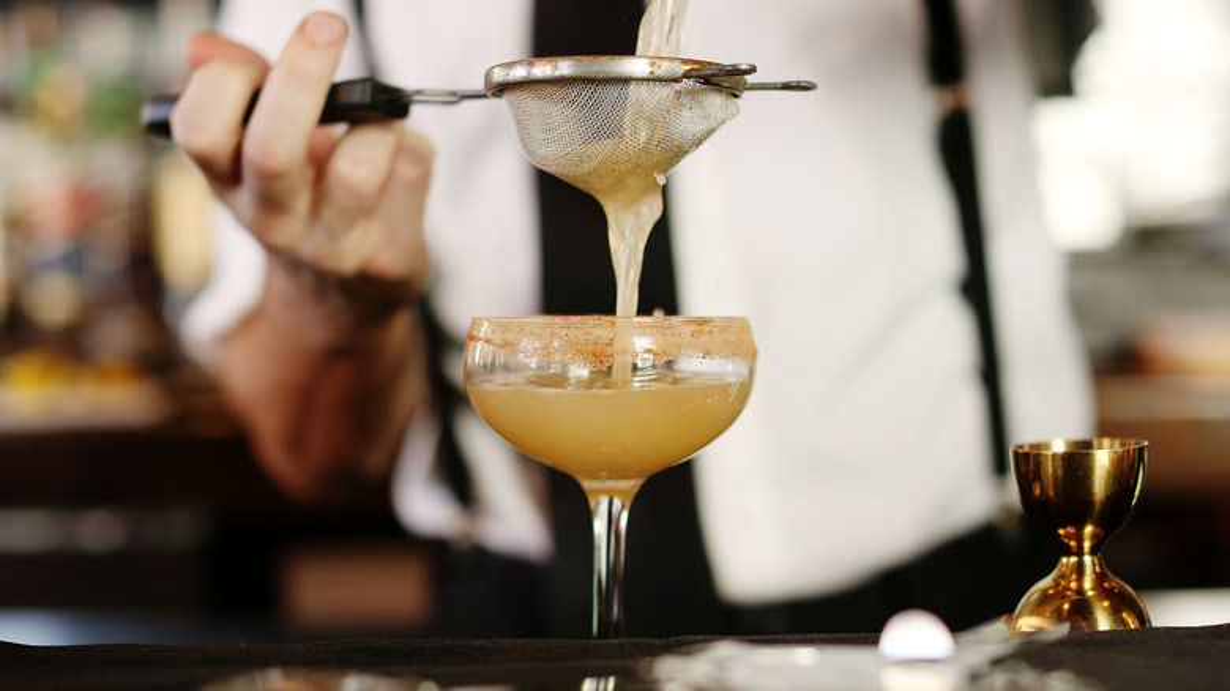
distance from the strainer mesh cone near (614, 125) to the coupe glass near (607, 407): 9.9 centimeters
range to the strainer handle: 66.2 centimeters
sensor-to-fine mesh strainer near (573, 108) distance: 63.0 centimeters
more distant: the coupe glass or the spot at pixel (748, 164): The spot at pixel (748, 164)
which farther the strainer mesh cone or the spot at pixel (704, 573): The spot at pixel (704, 573)
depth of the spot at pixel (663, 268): 82.8 centimeters
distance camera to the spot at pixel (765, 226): 84.8 centimeters
